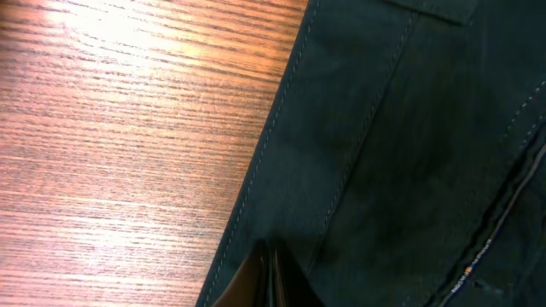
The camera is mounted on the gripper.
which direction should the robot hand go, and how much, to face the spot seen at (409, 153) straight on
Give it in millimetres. 56 right; 23 up
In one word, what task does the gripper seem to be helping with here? Folding
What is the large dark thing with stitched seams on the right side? It is a piece of dark cloth that looks like a garment.
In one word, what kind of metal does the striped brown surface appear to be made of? Wood
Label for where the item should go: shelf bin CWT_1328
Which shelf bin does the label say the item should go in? The item should go in shelf bin CWT_1328.
